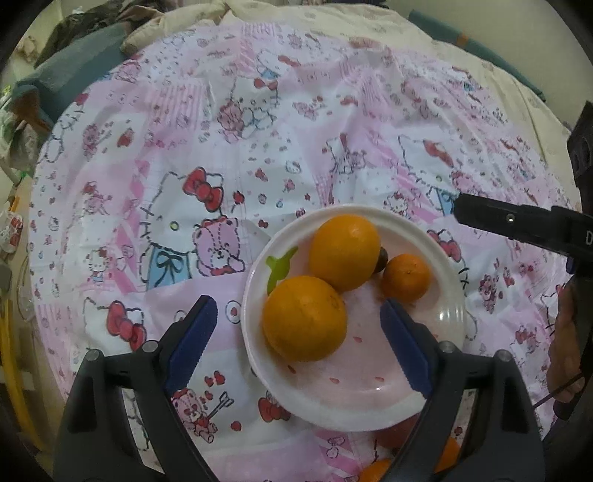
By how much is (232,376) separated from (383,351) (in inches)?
5.04

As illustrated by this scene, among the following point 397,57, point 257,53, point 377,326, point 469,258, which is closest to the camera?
point 377,326

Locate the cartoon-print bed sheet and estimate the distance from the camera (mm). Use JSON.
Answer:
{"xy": [259, 148], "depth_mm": 243}

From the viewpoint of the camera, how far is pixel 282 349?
0.14m

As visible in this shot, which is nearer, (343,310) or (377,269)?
(343,310)

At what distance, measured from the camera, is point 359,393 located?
152 mm

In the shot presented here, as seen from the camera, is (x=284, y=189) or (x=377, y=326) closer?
(x=377, y=326)

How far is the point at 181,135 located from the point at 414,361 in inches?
13.13

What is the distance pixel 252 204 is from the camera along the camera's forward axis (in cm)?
21.2

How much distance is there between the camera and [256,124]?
10.75 inches

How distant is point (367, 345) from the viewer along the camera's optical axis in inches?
6.94

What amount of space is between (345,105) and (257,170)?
6.69 inches

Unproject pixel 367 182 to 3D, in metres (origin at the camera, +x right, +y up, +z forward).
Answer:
(0.079, 0.062, 0.244)

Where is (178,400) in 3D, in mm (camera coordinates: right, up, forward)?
(-95, -129, 128)

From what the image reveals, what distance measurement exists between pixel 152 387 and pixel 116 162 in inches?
11.17

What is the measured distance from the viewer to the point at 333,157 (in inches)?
9.25

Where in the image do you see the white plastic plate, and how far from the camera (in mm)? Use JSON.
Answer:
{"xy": [450, 319], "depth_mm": 169}

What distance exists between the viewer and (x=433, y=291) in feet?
0.63

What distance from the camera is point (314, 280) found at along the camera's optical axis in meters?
0.15
